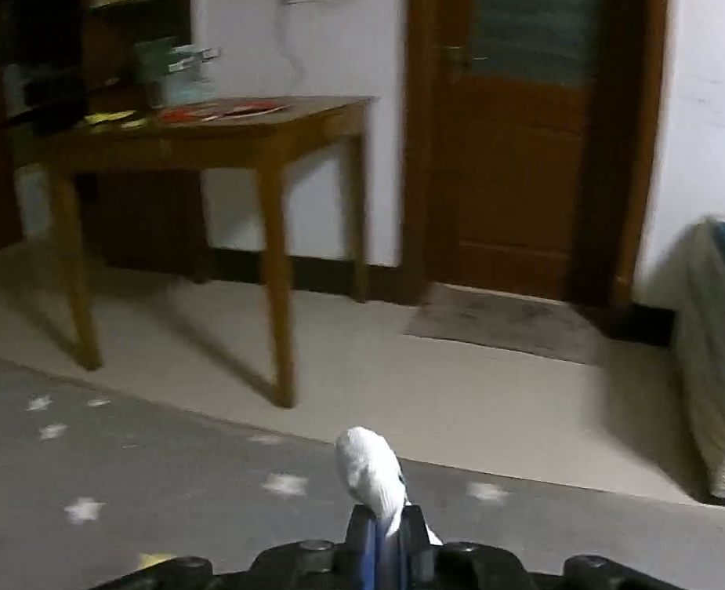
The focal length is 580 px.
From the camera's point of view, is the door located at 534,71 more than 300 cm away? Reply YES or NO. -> NO
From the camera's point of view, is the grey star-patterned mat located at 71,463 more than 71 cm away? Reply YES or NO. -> NO
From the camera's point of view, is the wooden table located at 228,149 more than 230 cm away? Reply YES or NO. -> NO
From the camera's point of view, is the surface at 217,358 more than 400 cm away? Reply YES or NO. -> NO
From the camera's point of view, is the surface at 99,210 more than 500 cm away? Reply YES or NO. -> NO
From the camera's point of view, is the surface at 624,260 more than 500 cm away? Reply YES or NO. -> NO
